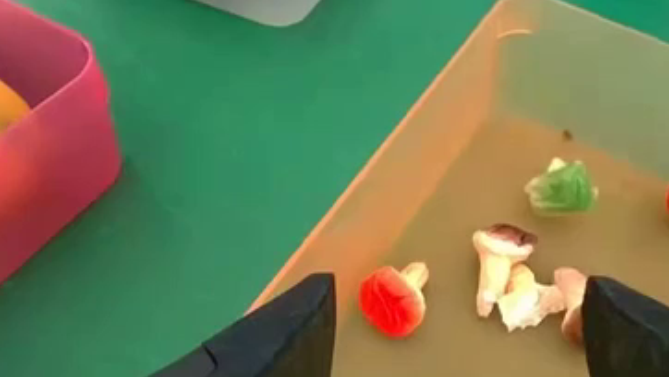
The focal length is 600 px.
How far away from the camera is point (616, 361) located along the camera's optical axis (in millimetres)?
85

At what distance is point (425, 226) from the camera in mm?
275

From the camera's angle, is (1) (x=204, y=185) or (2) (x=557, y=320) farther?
(1) (x=204, y=185)

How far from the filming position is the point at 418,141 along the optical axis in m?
0.241

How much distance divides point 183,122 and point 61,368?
0.134 meters

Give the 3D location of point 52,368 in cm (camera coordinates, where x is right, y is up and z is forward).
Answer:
(-11.2, -7.2, 24.9)

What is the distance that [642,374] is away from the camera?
78 mm

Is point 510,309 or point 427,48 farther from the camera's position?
point 427,48

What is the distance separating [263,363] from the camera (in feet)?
0.244

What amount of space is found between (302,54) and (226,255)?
13.5cm

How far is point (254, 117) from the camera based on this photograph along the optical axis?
1.063ft

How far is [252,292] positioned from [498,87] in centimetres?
16.0

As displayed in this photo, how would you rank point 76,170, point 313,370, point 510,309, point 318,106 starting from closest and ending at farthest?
point 313,370 → point 510,309 → point 76,170 → point 318,106

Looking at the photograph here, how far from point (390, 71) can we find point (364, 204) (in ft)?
0.439

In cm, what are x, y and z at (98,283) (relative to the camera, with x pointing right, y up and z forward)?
(-10.2, -4.2, 27.0)

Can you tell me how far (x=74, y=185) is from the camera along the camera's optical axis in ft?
0.912

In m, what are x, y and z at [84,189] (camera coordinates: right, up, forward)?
(-0.113, -0.001, 0.284)

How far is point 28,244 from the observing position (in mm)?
273

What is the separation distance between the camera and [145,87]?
34.0cm

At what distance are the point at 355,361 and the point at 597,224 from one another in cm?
13.1

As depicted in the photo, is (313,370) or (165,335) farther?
(165,335)

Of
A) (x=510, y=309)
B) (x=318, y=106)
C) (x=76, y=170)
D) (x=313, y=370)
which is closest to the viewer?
(x=313, y=370)

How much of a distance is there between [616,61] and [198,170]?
20.6cm
